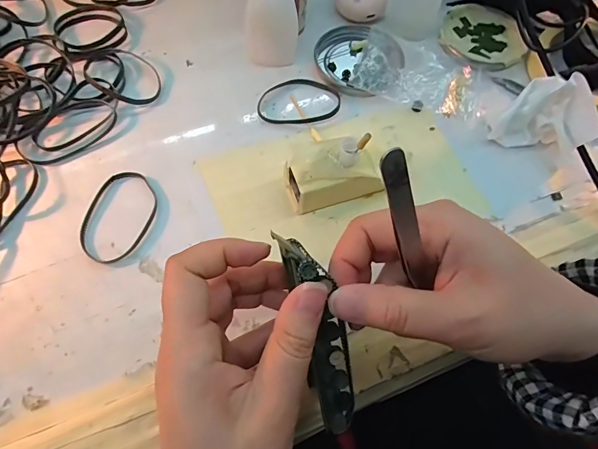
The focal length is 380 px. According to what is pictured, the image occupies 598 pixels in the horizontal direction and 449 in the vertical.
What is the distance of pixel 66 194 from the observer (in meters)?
0.281

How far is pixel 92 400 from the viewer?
0.723 ft

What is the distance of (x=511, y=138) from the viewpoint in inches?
12.35

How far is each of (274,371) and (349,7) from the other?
1.110ft

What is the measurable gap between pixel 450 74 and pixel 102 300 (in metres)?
0.327

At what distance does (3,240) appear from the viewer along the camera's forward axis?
0.859 ft

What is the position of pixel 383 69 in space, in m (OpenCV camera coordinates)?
(0.075, -0.137, 0.338)

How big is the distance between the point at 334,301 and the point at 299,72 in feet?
0.791

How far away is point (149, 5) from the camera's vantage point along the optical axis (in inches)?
14.57

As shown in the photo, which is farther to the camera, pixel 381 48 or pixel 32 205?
pixel 381 48

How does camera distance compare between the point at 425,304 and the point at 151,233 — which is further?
the point at 151,233

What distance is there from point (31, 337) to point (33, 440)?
0.059m

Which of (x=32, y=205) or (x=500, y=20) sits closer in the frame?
(x=32, y=205)

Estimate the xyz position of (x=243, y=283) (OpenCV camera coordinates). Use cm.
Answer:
(-2.9, 3.1, 20.4)

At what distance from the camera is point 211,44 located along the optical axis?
35.1 cm

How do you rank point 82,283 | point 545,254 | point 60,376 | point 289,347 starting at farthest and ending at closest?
point 545,254 → point 82,283 → point 60,376 → point 289,347

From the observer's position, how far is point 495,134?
31.5 cm

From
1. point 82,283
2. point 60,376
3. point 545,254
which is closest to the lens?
point 60,376

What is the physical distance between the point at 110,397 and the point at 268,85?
0.263m

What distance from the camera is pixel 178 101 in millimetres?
321

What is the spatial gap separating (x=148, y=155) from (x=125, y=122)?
0.040m

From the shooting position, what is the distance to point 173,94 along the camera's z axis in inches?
12.74

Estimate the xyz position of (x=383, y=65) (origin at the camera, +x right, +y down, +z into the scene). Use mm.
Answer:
(76, -142, 342)
